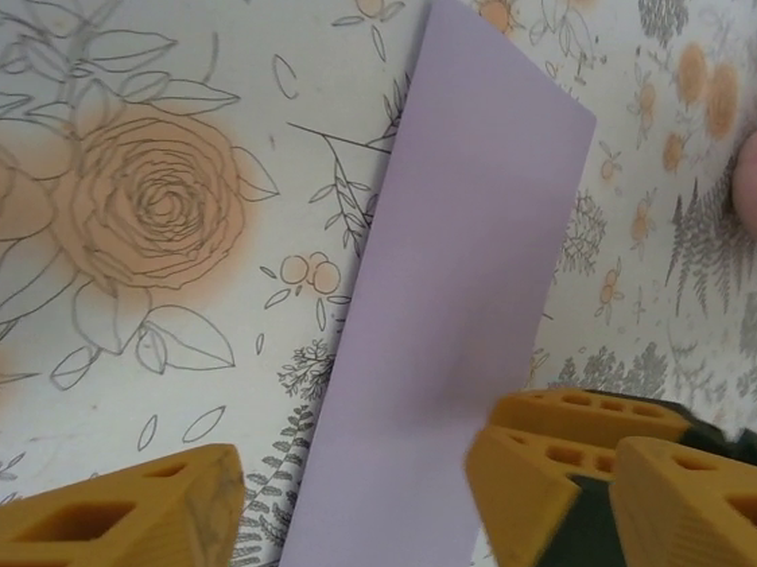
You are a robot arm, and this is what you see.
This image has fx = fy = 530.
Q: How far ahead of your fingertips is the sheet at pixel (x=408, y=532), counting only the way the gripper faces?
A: 6.5 centimeters
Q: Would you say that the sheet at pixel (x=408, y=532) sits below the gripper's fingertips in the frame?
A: yes
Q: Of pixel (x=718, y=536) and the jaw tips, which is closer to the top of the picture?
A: the jaw tips
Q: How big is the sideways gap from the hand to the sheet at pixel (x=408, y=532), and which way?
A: 0.5 centimeters left
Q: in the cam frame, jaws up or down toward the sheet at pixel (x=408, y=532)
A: down
